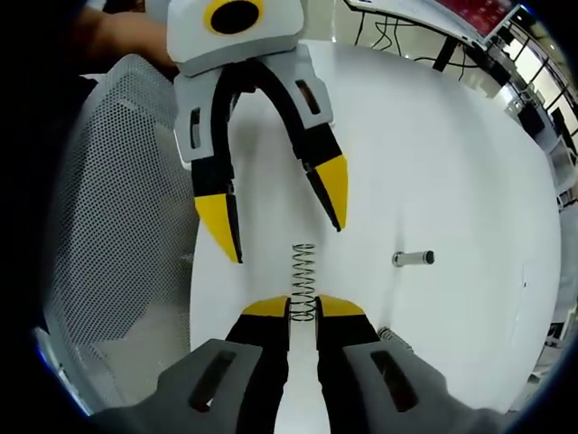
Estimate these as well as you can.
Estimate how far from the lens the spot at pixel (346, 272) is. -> about 175 mm
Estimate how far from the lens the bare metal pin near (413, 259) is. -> about 141 mm
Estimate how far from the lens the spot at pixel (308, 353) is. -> about 155 mm
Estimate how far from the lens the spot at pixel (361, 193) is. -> about 195 mm
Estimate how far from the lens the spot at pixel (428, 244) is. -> about 178 mm
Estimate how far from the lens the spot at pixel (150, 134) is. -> about 154 mm
